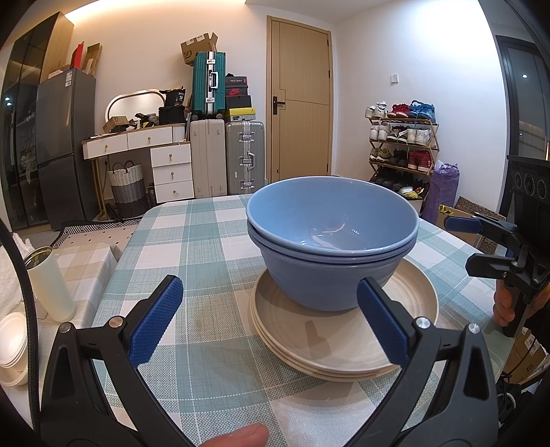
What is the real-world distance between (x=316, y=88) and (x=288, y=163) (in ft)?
4.047

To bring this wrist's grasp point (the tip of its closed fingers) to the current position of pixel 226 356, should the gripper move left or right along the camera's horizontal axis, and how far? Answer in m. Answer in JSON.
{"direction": "left", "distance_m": 0.049}

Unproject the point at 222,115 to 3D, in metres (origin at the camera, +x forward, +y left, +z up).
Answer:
(2.039, 0.502, 1.066)

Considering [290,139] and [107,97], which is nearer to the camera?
[107,97]

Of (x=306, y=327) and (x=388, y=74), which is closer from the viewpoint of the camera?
(x=306, y=327)

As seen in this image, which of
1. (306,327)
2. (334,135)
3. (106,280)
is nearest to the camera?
(306,327)

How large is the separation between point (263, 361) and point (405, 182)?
7.609 feet

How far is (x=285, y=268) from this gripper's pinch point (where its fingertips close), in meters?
0.054

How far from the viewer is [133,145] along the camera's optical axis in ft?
5.559

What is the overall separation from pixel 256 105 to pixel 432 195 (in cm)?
228.4

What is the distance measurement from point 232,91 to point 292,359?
242.0 cm

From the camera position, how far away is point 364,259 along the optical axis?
147mm

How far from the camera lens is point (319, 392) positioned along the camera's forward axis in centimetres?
15.0

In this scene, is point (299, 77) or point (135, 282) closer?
point (135, 282)

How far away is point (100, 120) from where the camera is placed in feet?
5.543

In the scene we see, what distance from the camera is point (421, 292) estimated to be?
0.749 ft

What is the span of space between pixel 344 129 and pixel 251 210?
10.281 ft

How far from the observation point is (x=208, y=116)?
6.475 ft

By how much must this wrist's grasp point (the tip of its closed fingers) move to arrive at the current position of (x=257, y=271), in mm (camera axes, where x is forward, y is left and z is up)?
(225, 20, -61)

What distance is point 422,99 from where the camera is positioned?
147.2 cm

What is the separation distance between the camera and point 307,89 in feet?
8.576

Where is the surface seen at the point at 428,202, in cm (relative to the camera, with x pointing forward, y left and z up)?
(158.1, -149.8, 12.8)

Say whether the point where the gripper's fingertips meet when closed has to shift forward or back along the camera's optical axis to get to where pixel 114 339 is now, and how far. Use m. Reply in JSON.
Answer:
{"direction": "back", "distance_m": 0.079}

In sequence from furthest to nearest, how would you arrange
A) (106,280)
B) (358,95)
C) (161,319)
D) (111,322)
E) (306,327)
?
(358,95), (106,280), (306,327), (161,319), (111,322)

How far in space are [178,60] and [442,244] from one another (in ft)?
9.197

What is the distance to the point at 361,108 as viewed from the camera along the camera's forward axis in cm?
237.9

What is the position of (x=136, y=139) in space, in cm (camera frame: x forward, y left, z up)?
(168.2, 131.0, 75.4)
